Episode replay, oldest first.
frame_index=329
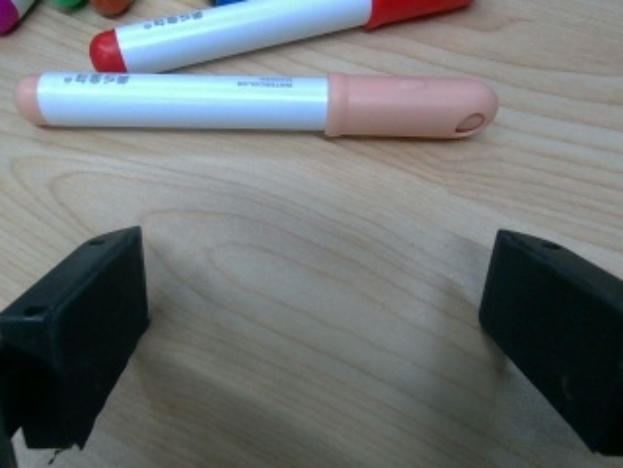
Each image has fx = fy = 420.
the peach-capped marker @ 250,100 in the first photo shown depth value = 11.5 cm
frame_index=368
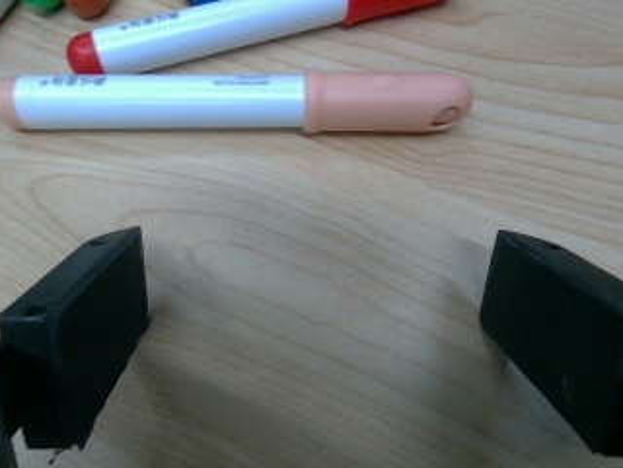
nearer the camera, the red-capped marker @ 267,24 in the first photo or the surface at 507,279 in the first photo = the surface at 507,279 in the first photo
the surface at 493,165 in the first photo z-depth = 12.7 cm
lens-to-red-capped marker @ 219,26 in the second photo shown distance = 13.0 cm
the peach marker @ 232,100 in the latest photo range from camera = 11.5 cm
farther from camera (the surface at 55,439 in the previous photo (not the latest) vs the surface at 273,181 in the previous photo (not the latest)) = the surface at 273,181 in the previous photo (not the latest)
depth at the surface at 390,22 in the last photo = 15.5 cm
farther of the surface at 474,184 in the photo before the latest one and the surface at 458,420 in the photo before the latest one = the surface at 474,184 in the photo before the latest one
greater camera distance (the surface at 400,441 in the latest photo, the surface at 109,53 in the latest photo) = the surface at 109,53 in the latest photo
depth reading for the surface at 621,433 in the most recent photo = 6.7 cm
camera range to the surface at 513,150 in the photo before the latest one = 13.0 cm
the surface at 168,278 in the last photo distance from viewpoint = 10.4 cm
